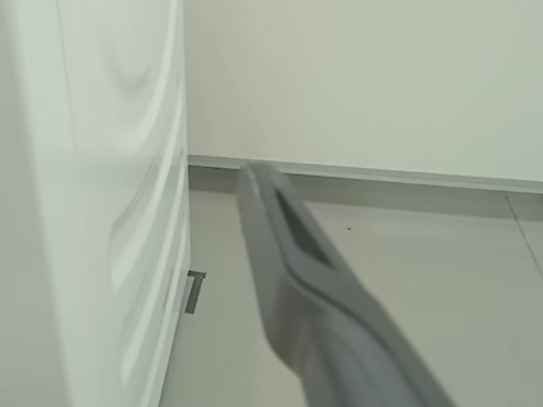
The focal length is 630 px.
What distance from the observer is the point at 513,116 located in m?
0.93

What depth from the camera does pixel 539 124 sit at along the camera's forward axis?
3.071 feet

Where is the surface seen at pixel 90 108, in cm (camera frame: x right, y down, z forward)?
(-10.6, -5.7, 35.7)

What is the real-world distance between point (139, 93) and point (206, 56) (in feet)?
1.39

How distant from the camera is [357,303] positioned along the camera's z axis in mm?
95

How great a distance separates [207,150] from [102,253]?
1.914 ft

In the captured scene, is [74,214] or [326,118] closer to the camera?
[74,214]

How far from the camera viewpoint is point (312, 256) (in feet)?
0.34

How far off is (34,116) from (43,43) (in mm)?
35

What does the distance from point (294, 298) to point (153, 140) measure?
1.572 feet

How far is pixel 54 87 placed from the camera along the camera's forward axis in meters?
0.29

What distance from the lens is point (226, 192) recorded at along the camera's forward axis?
3.466ft

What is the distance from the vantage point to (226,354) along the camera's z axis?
76.2 centimetres

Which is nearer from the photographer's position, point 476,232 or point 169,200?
point 169,200

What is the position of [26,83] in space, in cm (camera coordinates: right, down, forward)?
(-10.7, -5.4, 25.8)

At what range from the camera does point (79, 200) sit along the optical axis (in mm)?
343

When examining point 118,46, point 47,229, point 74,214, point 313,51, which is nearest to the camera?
point 47,229

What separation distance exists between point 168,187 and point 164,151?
0.195 ft

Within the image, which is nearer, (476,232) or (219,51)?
(219,51)

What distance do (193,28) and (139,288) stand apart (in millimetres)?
464

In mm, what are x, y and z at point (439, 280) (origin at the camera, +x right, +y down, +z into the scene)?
(207, 98, 912)

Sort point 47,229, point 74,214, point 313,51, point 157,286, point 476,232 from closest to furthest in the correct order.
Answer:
point 47,229 < point 74,214 < point 157,286 < point 313,51 < point 476,232

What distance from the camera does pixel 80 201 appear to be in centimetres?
34.8
